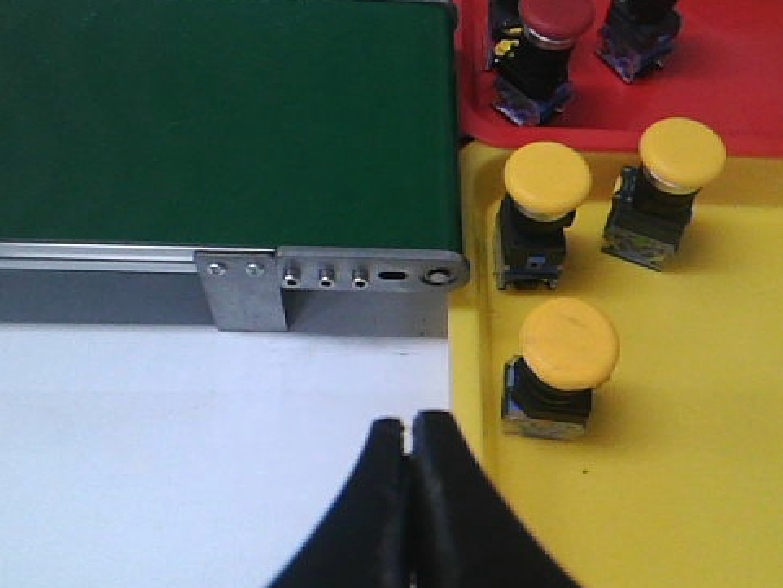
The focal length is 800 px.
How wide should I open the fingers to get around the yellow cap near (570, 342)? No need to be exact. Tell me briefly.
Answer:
Around 4 cm across.
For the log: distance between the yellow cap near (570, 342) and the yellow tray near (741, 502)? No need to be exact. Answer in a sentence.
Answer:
I'd say 12 cm.
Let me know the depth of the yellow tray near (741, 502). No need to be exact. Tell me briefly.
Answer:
About 35 cm from the camera.
